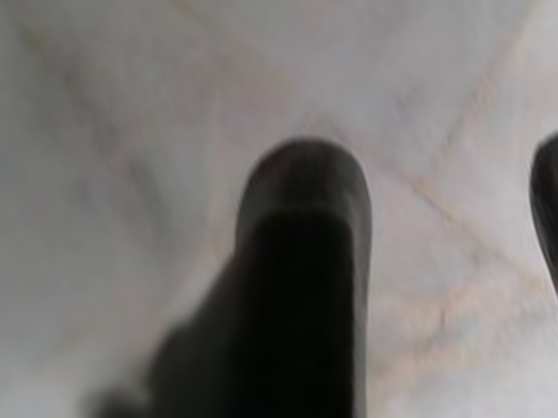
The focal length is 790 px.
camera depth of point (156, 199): 64.2 centimeters
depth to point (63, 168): 64.1 centimeters
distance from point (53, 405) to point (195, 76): 27.8 centimeters
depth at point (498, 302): 64.4 centimeters
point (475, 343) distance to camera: 64.5 centimeters
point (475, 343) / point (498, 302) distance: 3.8 centimeters
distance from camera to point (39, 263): 64.1 centimeters
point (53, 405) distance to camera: 63.8 centimeters
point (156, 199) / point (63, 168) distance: 7.7 centimeters
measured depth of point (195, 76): 64.1 centimeters
